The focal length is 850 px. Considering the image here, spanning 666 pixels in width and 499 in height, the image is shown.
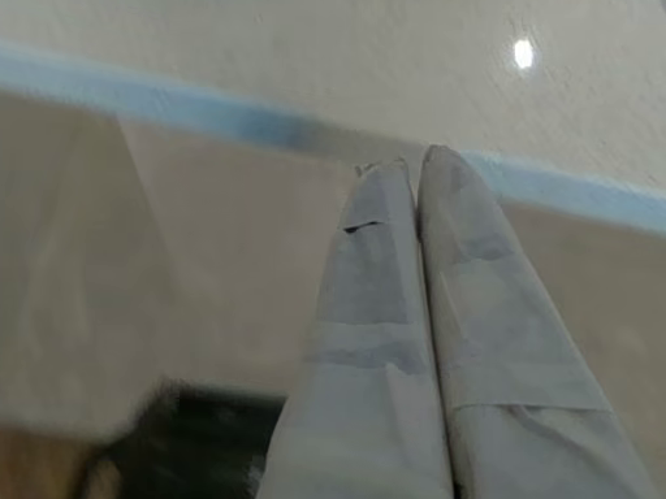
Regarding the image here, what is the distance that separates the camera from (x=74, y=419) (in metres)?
1.246

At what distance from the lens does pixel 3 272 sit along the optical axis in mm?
1131

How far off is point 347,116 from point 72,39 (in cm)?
15.6

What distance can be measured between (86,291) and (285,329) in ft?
1.039

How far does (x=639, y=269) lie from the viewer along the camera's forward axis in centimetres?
149.6

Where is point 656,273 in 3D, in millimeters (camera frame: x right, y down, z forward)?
(574, 41, 1497)

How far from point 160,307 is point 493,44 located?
926 mm

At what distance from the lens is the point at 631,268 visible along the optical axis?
149.3cm

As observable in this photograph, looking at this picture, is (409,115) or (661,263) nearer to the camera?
(409,115)

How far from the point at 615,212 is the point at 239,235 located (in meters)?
0.957

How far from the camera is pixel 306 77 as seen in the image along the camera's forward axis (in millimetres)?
476

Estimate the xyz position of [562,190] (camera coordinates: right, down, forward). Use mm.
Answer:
(134, -35, 492)

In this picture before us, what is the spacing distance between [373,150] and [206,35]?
11.5 cm

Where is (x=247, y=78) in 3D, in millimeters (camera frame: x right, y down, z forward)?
(-47, -95, 467)

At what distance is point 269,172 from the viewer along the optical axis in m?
1.455

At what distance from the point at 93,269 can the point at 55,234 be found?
84mm

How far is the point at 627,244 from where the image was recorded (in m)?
1.511

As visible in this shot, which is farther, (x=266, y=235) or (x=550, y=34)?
(x=266, y=235)

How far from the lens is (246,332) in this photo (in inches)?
53.11

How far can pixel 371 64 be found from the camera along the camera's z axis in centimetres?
48.9
